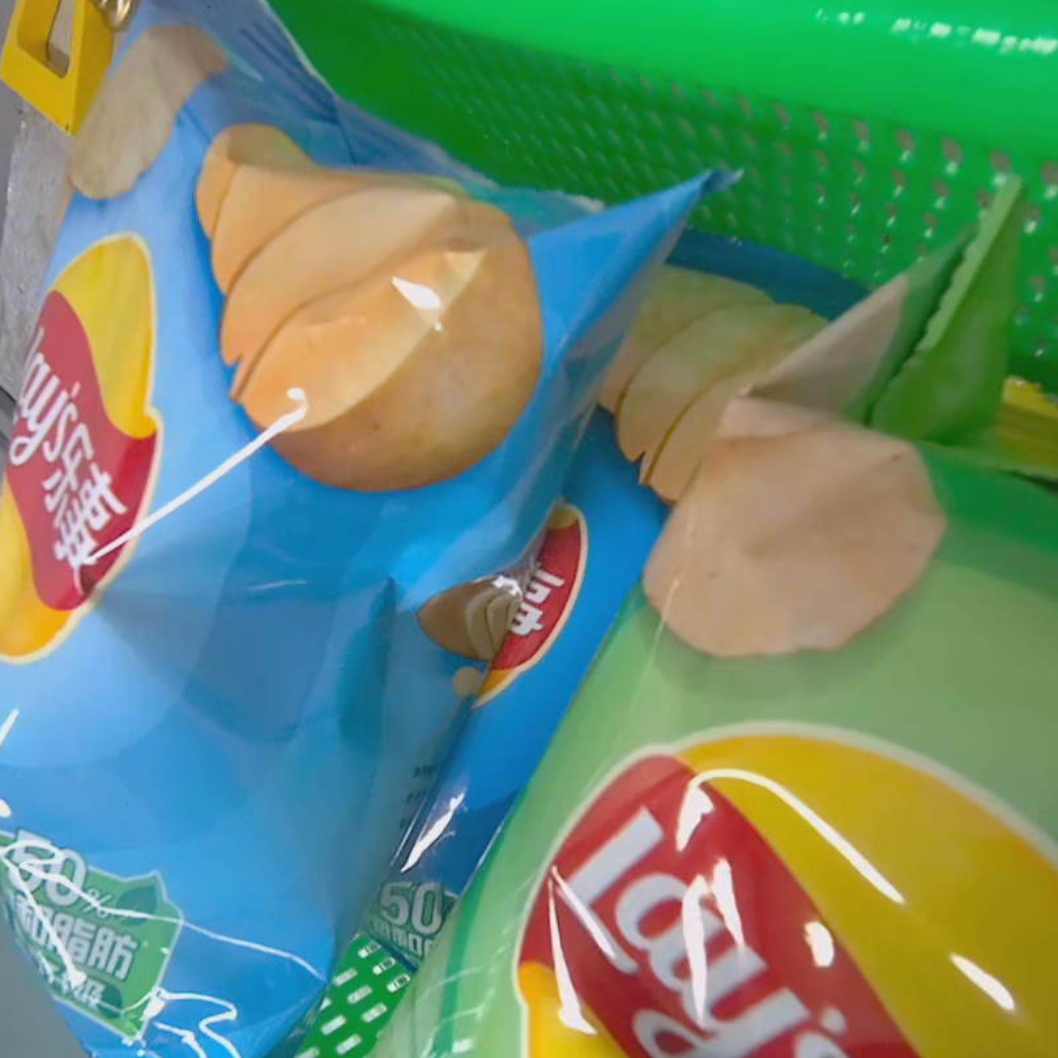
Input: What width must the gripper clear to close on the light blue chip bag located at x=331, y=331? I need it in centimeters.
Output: 9.8 centimeters
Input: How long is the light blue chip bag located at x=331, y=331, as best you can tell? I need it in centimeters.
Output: 17.6 centimeters
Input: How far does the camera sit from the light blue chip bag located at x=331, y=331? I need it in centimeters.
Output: 13.2 centimeters
